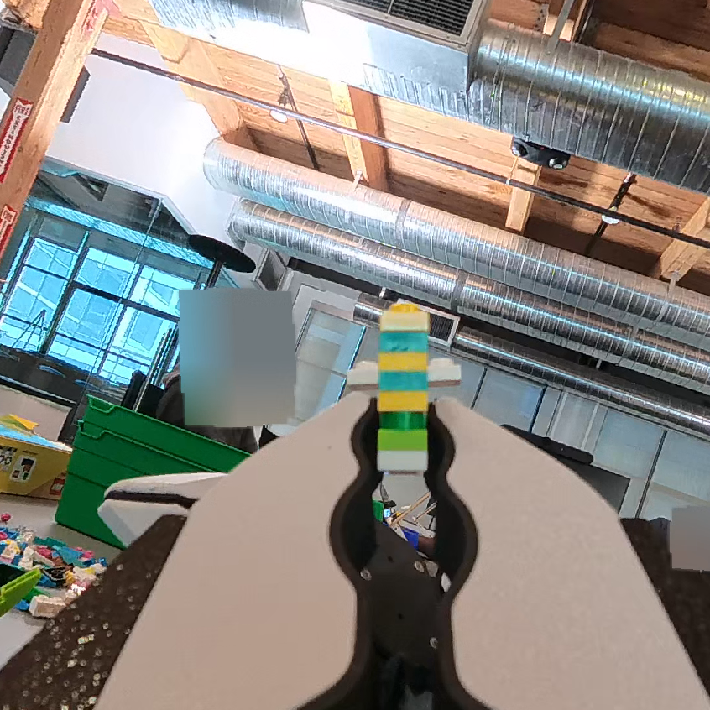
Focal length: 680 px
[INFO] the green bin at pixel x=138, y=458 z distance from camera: 66.2 cm
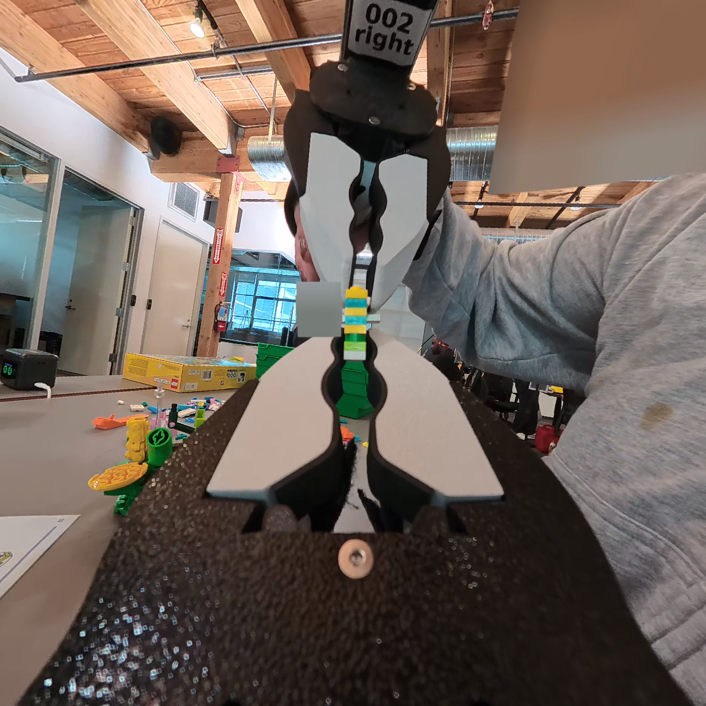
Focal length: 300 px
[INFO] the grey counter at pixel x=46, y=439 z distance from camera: 31.1 cm
